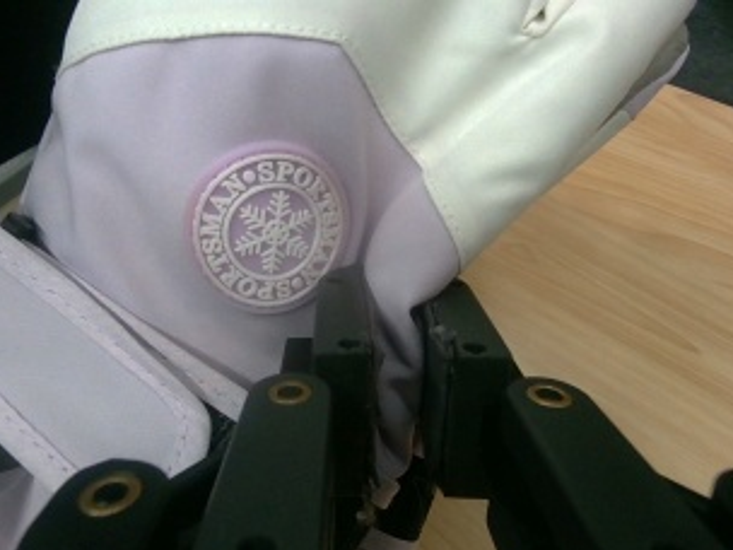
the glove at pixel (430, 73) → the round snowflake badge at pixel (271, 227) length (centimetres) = 4
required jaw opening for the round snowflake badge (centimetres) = 3
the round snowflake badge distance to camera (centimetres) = 9
